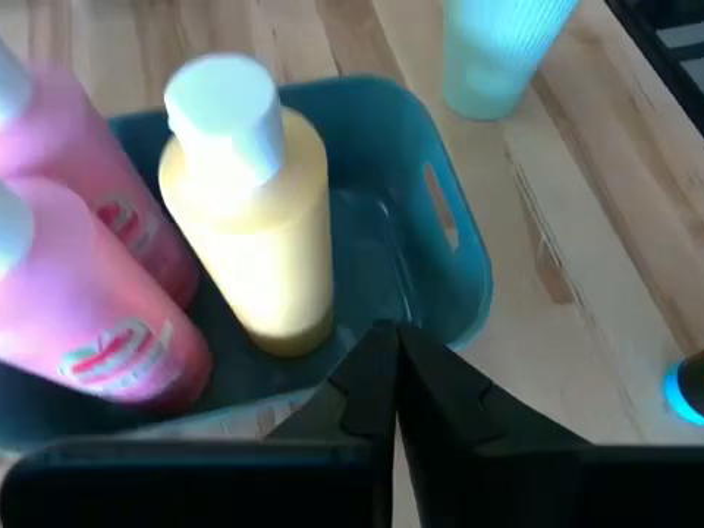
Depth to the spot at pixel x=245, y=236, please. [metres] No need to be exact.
0.13 m
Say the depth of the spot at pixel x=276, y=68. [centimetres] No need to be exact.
35 cm
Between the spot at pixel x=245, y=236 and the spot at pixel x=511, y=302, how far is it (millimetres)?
184 mm
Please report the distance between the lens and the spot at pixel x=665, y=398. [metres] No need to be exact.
0.24 m
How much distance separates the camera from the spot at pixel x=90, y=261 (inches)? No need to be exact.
5 in
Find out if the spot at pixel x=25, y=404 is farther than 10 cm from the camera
yes
